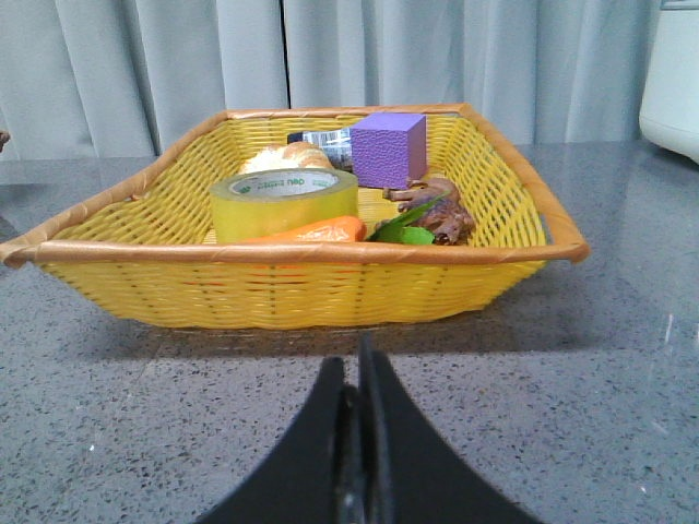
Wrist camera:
> camera frame is x right, y forward, z up. where is the carrot, in m?
(-0.021, 0.335, 0.012)
> where's the tape relative to the fingertips? xyz in m, axes x right, y forward, z up
(-0.044, 0.238, 0.062)
